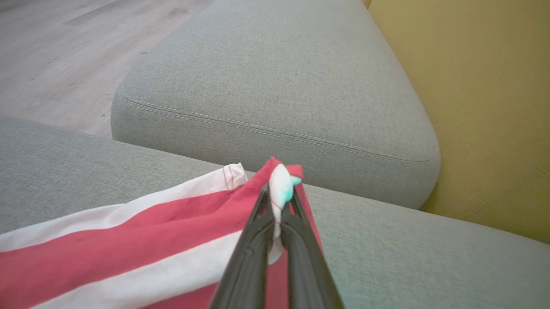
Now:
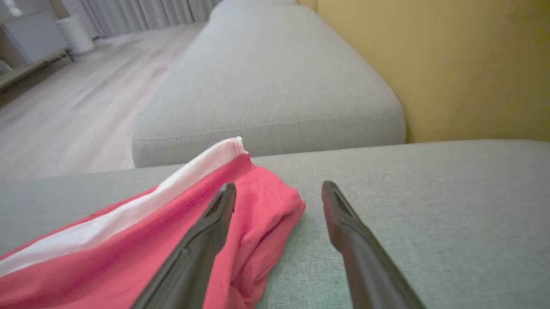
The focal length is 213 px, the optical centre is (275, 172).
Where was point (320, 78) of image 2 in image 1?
[364, 94]
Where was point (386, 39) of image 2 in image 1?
[447, 73]
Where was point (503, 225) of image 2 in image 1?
out of view
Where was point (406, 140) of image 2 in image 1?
[429, 194]
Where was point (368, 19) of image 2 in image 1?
[430, 40]
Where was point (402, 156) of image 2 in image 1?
[450, 244]
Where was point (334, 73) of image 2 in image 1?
[380, 92]
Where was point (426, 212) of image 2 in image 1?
out of view
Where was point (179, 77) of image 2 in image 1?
[197, 32]
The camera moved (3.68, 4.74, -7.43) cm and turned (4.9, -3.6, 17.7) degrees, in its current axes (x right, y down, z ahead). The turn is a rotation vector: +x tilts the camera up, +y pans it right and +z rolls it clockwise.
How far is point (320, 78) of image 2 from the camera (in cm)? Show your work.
Same point in image 1: (364, 94)
Lens distortion: small
Corrected for the turn = (364, 94) rotated by (-4.9, 3.6, -17.7) degrees = (351, 87)
Disparity in x = 351 - 320 = 31 px
Pixels from centre = 351 - 275 = 76 px
Depth = (focal length * move right - pixels from centre * move ahead) / disparity = (213 * 3.68 - 76 * (-7.43)) / 31 = (783.84 - (-564.68)) / 31 = 1348.52 / 31 = 43.5 cm
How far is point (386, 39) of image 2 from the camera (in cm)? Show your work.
Same point in image 1: (447, 73)
Lens distortion: too large to triangulate
Depth by eye ~ 47.3 cm
